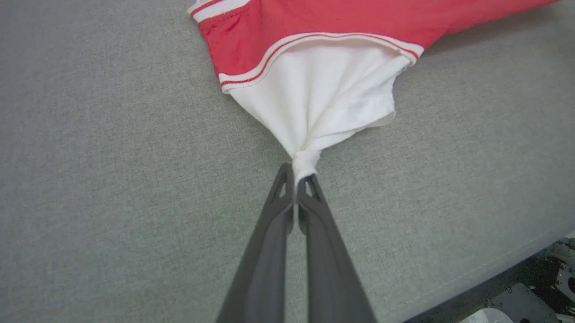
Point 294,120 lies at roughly 13.7 cm from the camera.
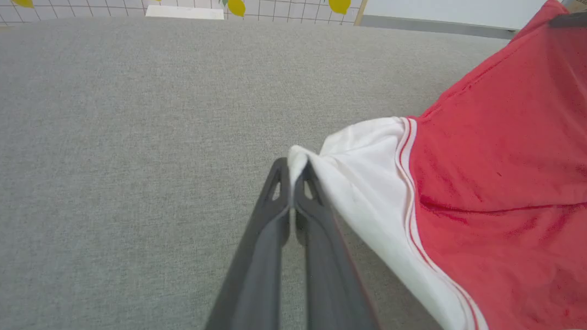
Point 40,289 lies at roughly 15.2 cm from the camera.
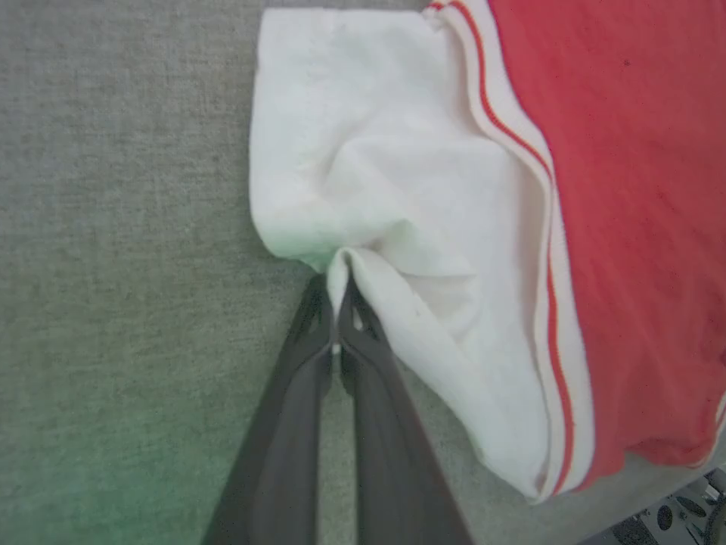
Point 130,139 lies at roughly 8.1 cm from the camera.
